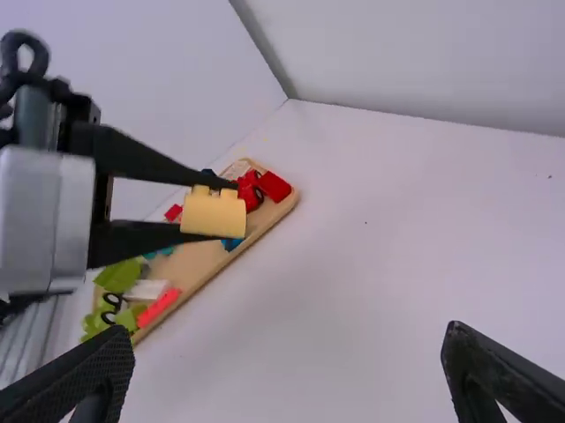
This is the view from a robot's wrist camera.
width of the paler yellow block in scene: 2.1 cm
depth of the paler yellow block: 17.5 cm
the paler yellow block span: 3.1 cm
